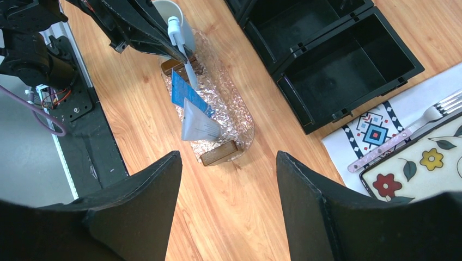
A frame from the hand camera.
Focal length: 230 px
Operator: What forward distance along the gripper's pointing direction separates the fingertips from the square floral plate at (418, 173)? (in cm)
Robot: 10.0 centimeters
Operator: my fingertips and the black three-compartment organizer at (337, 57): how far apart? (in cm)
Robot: 37.3 centimeters
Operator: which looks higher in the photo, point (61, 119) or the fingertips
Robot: Point (61, 119)
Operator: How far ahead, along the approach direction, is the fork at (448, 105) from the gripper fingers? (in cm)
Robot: 18.8 centimeters
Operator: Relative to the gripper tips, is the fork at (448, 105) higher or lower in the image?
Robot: Higher
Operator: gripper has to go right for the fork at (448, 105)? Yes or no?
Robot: Yes
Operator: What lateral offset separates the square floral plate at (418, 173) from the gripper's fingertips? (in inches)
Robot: 12.1 inches to the right
